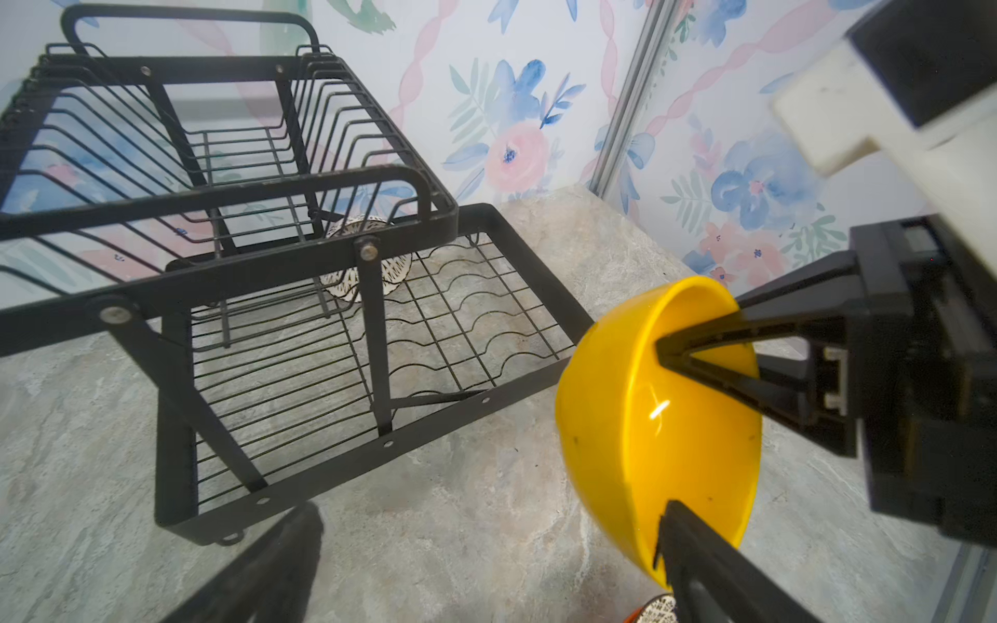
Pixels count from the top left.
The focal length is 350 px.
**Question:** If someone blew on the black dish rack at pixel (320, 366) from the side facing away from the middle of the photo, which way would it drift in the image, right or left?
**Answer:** right

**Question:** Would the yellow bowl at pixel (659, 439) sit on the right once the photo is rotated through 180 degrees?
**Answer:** no

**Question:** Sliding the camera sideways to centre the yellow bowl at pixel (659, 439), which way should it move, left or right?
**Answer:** right

